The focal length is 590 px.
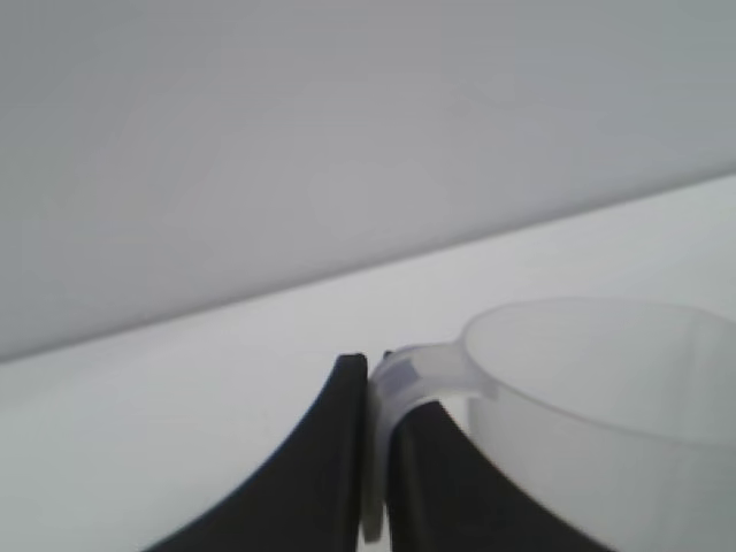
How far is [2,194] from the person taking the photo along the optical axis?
389 millimetres

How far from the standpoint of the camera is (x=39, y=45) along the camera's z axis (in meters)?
0.351

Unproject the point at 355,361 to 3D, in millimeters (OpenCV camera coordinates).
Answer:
(-4, 20, 119)

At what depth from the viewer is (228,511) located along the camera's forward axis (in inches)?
2.70

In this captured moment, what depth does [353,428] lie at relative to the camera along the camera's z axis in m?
0.090

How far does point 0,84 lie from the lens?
0.357 metres

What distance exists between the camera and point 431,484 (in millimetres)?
75

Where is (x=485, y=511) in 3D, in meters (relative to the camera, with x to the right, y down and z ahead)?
(0.013, 0.029, 0.069)

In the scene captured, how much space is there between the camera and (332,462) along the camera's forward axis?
0.081 meters

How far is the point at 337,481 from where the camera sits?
7.6cm

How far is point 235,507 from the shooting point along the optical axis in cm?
6.9

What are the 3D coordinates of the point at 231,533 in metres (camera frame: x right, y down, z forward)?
(-0.015, 0.029, 0.063)
